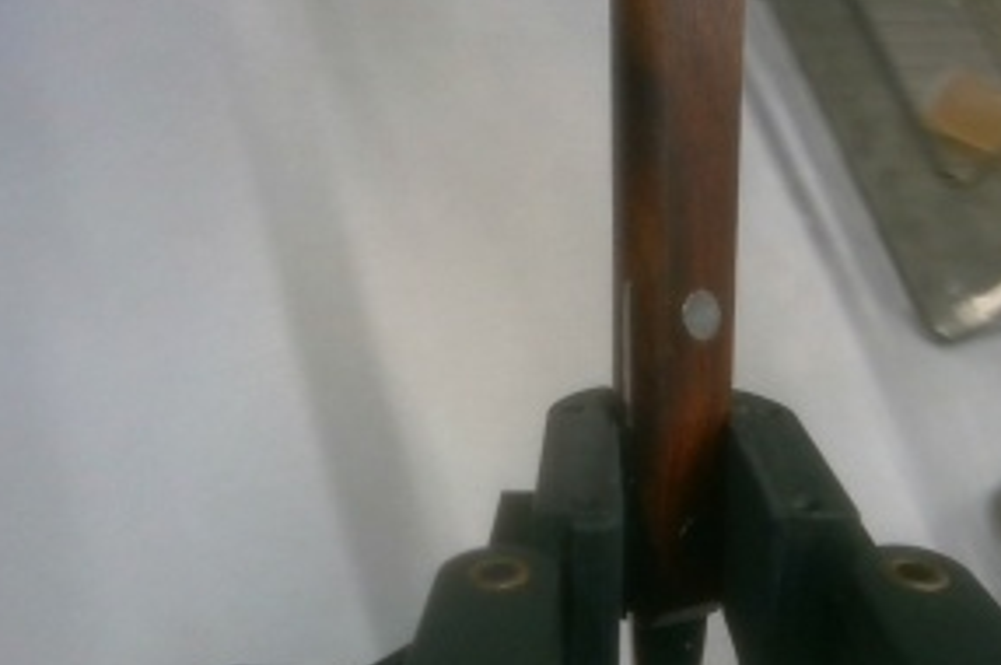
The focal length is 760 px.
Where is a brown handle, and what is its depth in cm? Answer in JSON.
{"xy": [677, 15], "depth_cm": 7.7}
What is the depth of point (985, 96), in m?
0.19
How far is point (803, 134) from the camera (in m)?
0.24
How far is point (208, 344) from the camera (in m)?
0.16
